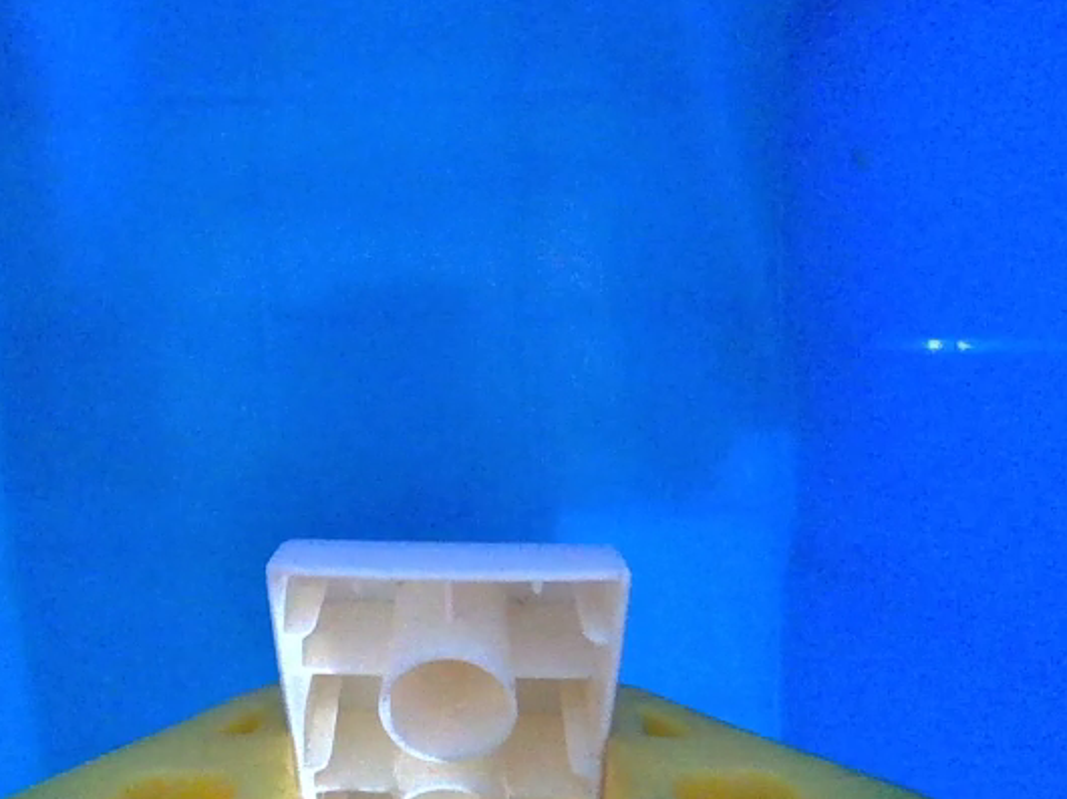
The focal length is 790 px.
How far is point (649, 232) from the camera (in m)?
0.124
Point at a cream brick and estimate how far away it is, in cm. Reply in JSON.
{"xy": [447, 703], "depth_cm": 7.3}
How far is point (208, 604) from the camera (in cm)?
12.6
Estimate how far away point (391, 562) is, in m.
0.071
